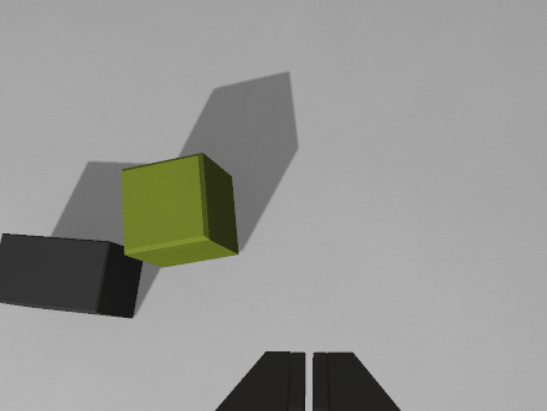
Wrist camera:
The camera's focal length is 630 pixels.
How far from the spot at (182, 332) is the block at pixel (179, 211)? Use a full sentence. Answer: The segment joining the block at pixel (179, 211) and the spot at (182, 332) has a length of 4.1 centimetres.
How far apart are the spot at (102, 99) and the spot at (98, 292) in real space, point to point? Reply in plain English. Answer: Straight-line distance, the spot at (102, 99) to the spot at (98, 292): 7.5 centimetres.
what is distance of the block at pixel (179, 211) to the camera
Use a full sentence. Answer: The camera's distance to the block at pixel (179, 211) comes out to 17.5 centimetres.
what is distance between the spot at (486, 112) and the spot at (112, 16)
Use a full sentence. Answer: A string stretched from the spot at (486, 112) to the spot at (112, 16) would measure 13.6 centimetres.
From the camera's point of view, is the spot at (112, 16) or the spot at (182, 332) farther away? Use a full sentence. Answer: For the spot at (182, 332) versus the spot at (112, 16), the deeper object is the spot at (112, 16).
Out of the spot at (102, 99) and the spot at (98, 292), which one is the farther away? Use a full sentence. Answer: From the camera's viewpoint, the farther of the spot at (102, 99) and the spot at (98, 292) is the spot at (102, 99).
For this image, determine the depth of the spot at (486, 112). Use a full sentence. Answer: Seen from the camera, the spot at (486, 112) lies at a depth of 18.2 centimetres.
Straight-line distance, the spot at (212, 401) to the spot at (285, 107)? Use a full sentence. Answer: Taking depth into account, the spot at (212, 401) and the spot at (285, 107) are 9.2 centimetres apart.
